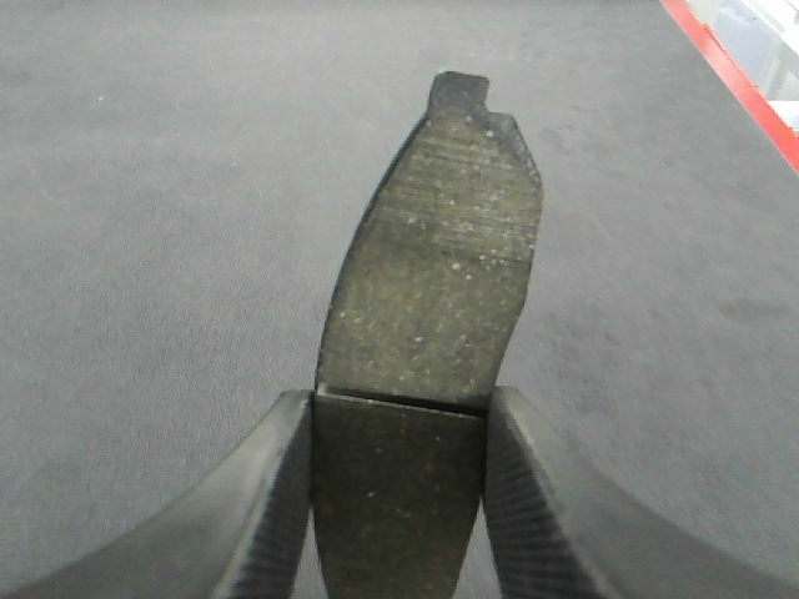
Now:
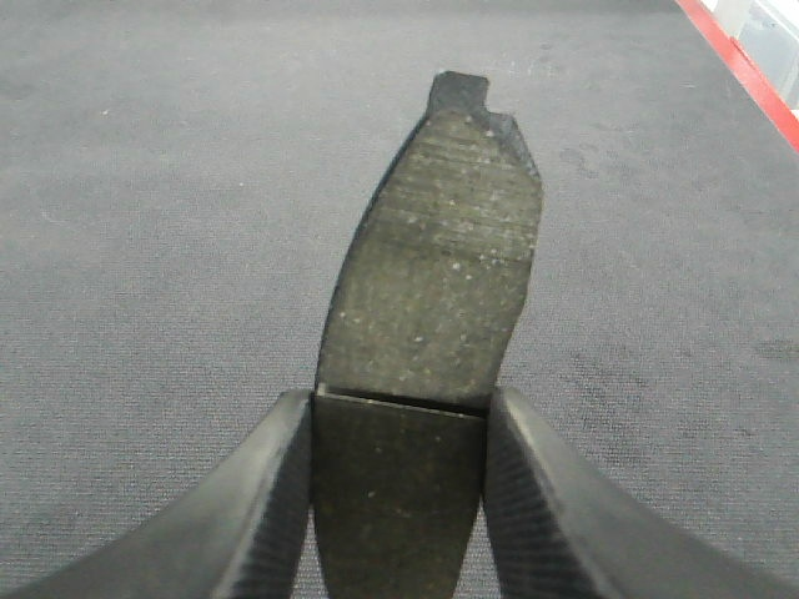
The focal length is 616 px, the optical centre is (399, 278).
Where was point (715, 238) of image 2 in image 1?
[684, 210]
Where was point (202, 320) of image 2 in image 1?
[198, 288]
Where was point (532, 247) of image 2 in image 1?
moved
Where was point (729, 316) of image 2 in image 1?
[695, 279]
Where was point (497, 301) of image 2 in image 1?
moved
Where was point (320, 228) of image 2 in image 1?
[309, 204]
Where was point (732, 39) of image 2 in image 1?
[705, 26]
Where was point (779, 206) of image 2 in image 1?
[745, 179]
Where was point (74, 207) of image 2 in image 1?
[73, 187]
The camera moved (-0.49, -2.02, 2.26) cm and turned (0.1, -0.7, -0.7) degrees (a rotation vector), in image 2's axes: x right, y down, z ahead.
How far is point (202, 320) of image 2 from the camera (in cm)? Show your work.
Match in image 1: (198, 288)
Lens distortion: small
Without the rotation = (198, 288) rotated by (-0.1, 0.7, 0.7) degrees = (206, 287)
Shift in y = 287 - 320 = -33 px
Pixels from centre = 287 - 278 = 9 px
Depth = (focal length × move down - pixels from centre × move ahead) / shift = (616 × (-2.02) - 9 × 2.26) / (-33) = (-1244.32 - 20.34) / (-33) = -1264.66 / (-33) = 38.3 cm
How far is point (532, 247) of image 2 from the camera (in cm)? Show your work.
Match in image 1: it moved, so can't triangulate
Estimated depth ≈ 11.2 cm
